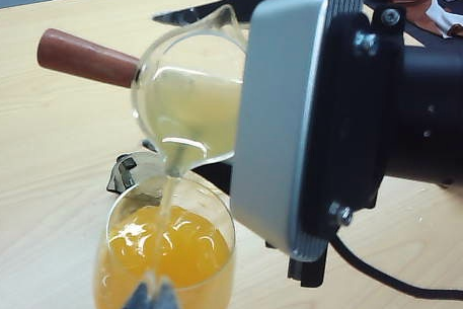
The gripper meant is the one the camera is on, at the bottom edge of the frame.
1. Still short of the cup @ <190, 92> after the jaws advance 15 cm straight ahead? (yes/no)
No.
